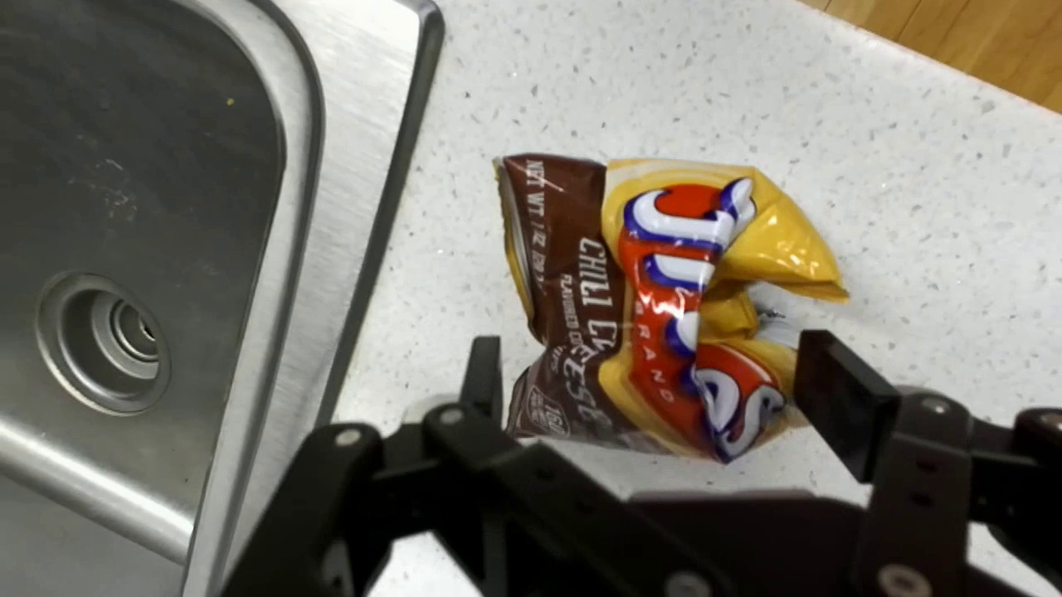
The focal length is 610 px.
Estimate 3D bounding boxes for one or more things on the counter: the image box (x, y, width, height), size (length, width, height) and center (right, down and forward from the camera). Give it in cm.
1. chili cheese chip bag: [495, 154, 351, 307]; [9.5, 9.2, 6.7]; [3.9, 0.5, 18.9] cm

